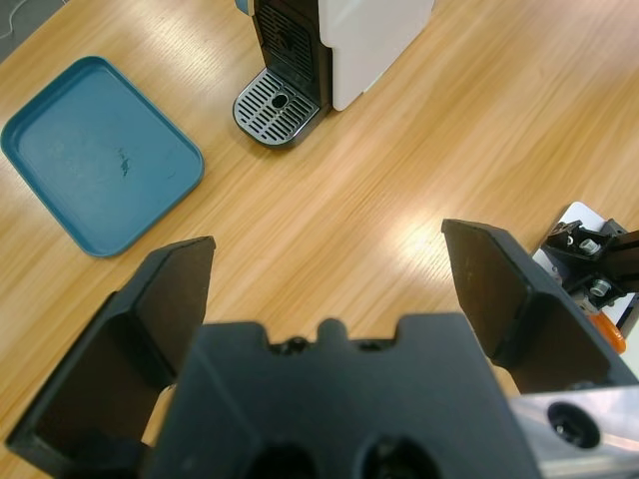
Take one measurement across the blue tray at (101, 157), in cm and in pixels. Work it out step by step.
Physical size ~ 17.0 cm
Edge pixels: (44, 205), (153, 107)
Apparent size = sqrt((153 - 44)**2 + (205 - 107)**2) = 147 px
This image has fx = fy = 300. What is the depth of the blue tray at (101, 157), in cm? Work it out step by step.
Distance = focal length * physical size / apparent size = 300 * 17.0 / 147 = 34.7 cm
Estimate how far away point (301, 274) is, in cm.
33.1
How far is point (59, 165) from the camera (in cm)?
35.2
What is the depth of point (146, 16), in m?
0.388
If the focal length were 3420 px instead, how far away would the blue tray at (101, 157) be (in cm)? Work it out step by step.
Distance = focal length * physical size / apparent size = 3420 * 17.0 / 147 = 395.5 cm
